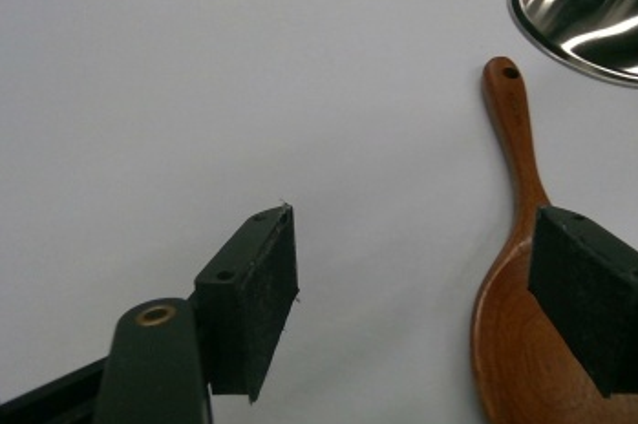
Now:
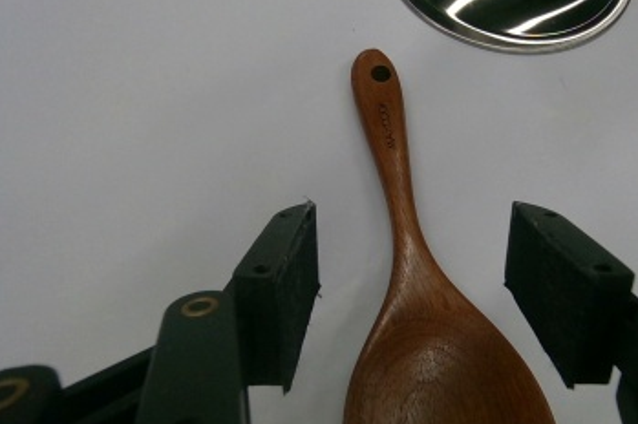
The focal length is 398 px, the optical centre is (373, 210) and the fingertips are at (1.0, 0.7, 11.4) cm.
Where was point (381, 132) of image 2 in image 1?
[511, 113]
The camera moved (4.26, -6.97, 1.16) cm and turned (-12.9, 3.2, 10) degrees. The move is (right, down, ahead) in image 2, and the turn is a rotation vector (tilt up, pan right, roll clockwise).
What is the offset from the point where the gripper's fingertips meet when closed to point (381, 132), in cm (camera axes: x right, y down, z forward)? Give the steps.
In image 1: (511, 113)
Lens distortion: small
Corrected for the turn = (511, 113) rotated by (12.9, -3.2, -10) degrees = (470, -9)
Shift in y = -9 - 132 = -141 px
Pixels from centre = -9 - 210 = -219 px
Depth = (focal length * move down - pixels from centre * move ahead) / shift = (398 * (-6.97) - (-219) * 1.16) / (-141) = (-2774.06 - (-254.04)) / (-141) = -2520.02 / (-141) = 17.9 cm
Right of the camera = (x - centre x) * depth / focal length = (381 - 373) * 17.9 / 398 = 0.4 cm
Down from the camera = (y - centre y) * depth / focal length = (132 - 210) * 17.9 / 398 = -3.5 cm
Offset = (right, down, depth) - fingertips = (0.4, -3.5, 17.9) - (1.0, 0.7, 11.4) = (-0.6, -4.2, 6.5) cm
Is that point where the fingertips would close? no
